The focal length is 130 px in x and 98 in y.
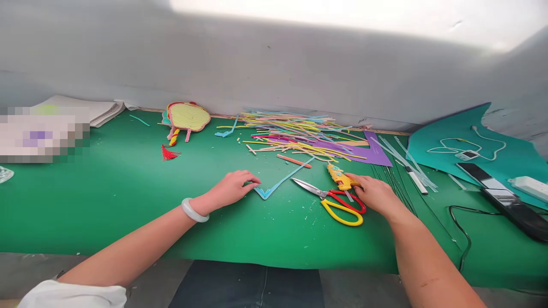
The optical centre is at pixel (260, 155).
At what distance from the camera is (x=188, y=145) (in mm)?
470

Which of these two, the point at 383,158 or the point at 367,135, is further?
the point at 367,135

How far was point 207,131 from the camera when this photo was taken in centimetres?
52.5

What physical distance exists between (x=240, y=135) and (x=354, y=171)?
0.43 m

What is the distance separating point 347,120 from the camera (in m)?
0.62

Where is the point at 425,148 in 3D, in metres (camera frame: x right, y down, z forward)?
(0.681, -0.041, 0.555)

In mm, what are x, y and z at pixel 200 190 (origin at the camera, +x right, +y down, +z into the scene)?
(-180, 136, 395)

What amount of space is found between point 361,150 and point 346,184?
0.24 meters

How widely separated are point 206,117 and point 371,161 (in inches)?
25.97

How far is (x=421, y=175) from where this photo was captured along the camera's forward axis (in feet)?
1.51

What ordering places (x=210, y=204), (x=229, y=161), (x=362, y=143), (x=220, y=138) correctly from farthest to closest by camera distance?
(x=362, y=143), (x=220, y=138), (x=229, y=161), (x=210, y=204)

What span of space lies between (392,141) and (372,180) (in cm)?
39.1

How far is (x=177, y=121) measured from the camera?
1.563 feet

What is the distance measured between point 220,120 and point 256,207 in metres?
0.47

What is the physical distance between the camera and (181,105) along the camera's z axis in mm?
491

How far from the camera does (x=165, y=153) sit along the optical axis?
437mm

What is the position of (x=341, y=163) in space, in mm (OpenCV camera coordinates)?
(273, 35, 459)

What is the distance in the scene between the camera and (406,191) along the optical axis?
413mm

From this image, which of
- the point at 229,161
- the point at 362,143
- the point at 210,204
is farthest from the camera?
the point at 362,143

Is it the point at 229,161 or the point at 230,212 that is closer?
the point at 230,212

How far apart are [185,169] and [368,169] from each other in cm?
59.6

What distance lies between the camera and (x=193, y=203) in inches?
9.90
